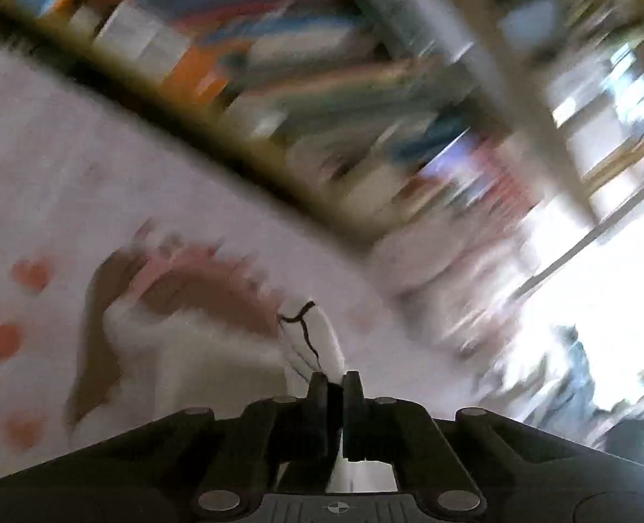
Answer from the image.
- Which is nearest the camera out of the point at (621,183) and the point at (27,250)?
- The point at (27,250)
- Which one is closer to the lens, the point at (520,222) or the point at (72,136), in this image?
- The point at (72,136)
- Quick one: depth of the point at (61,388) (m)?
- 0.160m
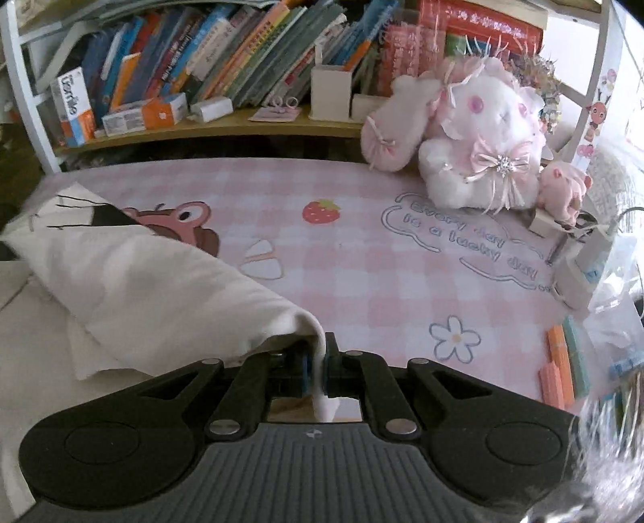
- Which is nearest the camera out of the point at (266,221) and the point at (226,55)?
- The point at (266,221)
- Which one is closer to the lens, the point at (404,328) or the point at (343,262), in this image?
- The point at (404,328)
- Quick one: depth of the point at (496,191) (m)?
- 0.266m
